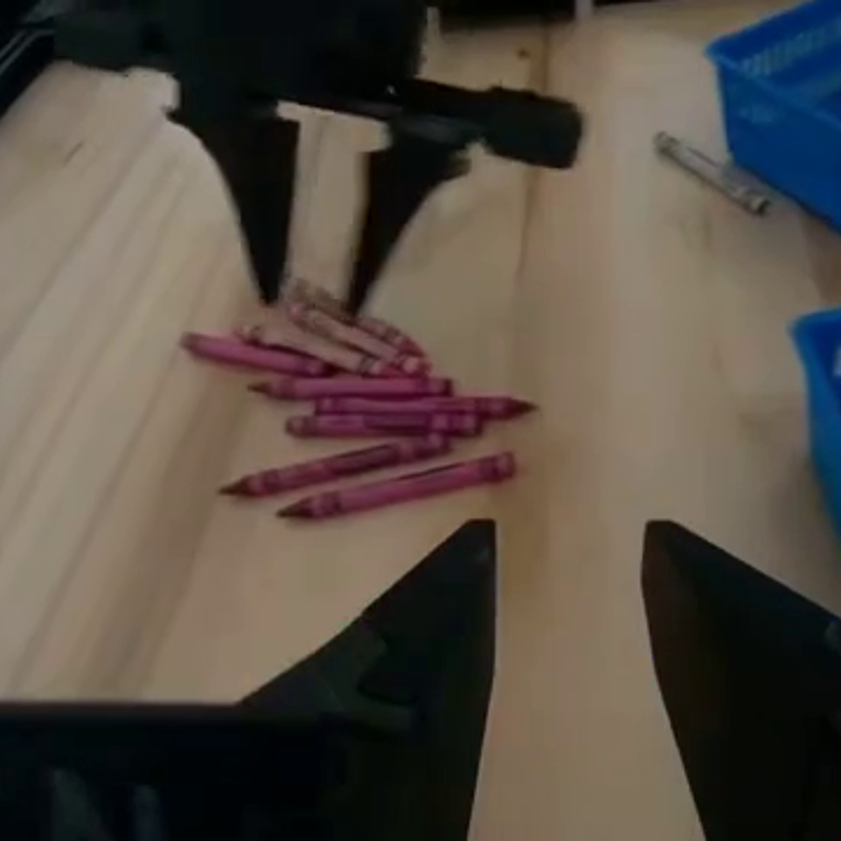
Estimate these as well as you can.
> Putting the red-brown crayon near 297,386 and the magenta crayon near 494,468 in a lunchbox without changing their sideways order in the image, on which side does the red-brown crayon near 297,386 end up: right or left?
Left
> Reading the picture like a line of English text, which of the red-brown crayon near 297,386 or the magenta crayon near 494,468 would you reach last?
The magenta crayon
